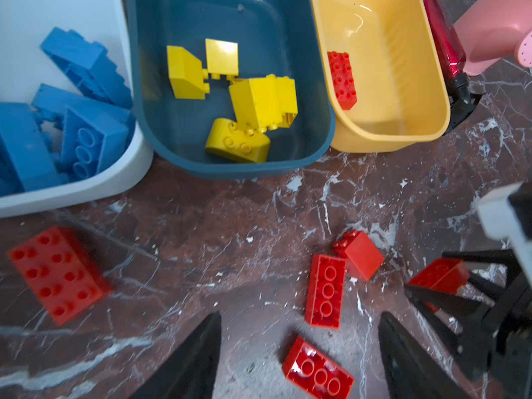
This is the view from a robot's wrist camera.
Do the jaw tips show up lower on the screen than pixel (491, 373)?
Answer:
No.
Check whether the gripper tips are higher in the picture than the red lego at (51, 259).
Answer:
No.
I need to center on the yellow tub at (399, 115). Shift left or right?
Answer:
Easy: right.
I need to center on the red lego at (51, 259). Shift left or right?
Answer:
Easy: left.
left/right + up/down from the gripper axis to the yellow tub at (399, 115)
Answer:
It's 14.9 centimeters right and 4.3 centimeters up.
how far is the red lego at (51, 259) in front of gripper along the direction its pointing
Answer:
Approximately 7.3 centimeters.
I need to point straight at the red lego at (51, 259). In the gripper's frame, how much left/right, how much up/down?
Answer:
It's 18.6 centimeters left and 2.7 centimeters down in the gripper's frame.
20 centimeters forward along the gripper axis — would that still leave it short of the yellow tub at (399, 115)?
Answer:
Yes.
